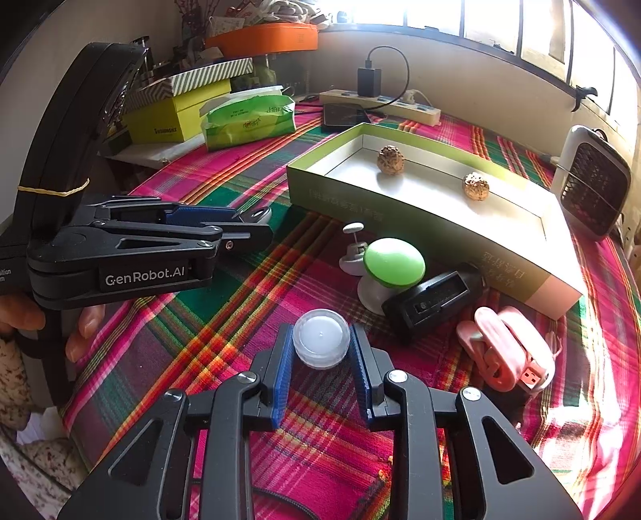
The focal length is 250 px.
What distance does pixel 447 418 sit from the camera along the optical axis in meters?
0.063

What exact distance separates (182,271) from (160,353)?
74 millimetres

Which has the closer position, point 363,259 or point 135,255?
point 135,255

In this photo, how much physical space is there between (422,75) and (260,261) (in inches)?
23.26

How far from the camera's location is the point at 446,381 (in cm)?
10.7

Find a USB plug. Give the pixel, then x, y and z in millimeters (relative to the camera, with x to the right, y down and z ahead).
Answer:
(507, 352), at (95, 43, 92)

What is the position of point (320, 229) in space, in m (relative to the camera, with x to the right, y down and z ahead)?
(0.001, -0.029, 0.183)

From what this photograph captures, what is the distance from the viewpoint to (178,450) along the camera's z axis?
0.151 ft

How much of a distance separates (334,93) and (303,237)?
1.491 ft

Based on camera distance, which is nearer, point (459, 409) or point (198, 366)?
point (459, 409)

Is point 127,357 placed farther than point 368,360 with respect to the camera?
Yes

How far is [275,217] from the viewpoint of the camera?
0.196m

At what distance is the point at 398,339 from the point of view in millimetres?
125

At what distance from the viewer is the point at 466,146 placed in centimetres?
31.5

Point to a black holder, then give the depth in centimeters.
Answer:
[435,302], 11.6 centimeters

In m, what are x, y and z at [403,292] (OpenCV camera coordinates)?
(0.044, 0.013, 0.123)

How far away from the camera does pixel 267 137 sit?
31.1cm

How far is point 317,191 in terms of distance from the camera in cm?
17.8

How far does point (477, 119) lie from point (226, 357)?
2.145ft

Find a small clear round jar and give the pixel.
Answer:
(321, 338)
